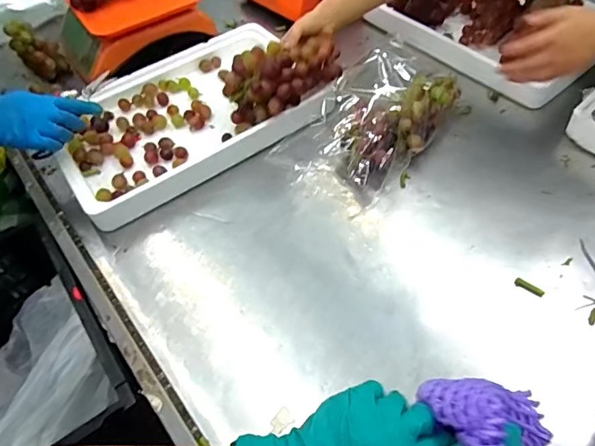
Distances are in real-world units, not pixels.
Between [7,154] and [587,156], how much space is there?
103.3 centimetres

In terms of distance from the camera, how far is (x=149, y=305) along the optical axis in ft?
2.231

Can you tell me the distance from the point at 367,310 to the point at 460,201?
0.255 meters

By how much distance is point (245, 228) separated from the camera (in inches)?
29.74

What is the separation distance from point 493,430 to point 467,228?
0.447 metres

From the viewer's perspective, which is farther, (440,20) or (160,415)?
(440,20)

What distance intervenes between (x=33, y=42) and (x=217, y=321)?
33.47 inches

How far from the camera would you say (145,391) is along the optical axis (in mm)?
577

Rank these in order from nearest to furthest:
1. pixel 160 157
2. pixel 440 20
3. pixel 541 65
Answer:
pixel 541 65 < pixel 160 157 < pixel 440 20

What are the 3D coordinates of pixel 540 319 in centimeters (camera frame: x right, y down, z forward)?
(33.1, 13.2, 59.5)

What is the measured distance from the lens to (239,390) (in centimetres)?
59.3

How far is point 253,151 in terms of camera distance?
32.86 inches

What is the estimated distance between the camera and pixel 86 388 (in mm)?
695

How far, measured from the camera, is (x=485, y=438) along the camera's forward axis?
28.9 centimetres

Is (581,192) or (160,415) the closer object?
(160,415)

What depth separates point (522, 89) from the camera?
0.888 meters

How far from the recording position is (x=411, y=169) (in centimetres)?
79.5

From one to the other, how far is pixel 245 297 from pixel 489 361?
0.344 m

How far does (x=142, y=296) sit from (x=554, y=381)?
22.59 inches

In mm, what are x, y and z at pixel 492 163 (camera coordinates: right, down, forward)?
(340, -103, 776)

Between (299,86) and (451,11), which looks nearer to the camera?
(299,86)

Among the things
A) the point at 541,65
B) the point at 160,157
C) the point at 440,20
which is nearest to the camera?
the point at 541,65

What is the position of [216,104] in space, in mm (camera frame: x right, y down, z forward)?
(-161, -240, 962)
